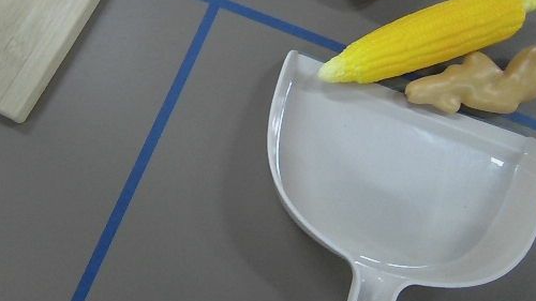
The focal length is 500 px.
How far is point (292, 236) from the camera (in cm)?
41.1
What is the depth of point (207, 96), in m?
0.44
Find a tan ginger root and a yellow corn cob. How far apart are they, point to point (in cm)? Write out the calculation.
Tan ginger root: at (476, 84), depth ~ 41.8 cm
Yellow corn cob: at (443, 31), depth ~ 40.8 cm
Gap in the image plane ~ 5.3 cm
Depth gap = 41.8 - 40.8 = 1.0 cm
Distance = sqrt(gap in the image plane**2 + depth gap**2) = sqrt(5.3**2 + 1.0**2) = 5.4 cm
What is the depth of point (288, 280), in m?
0.40
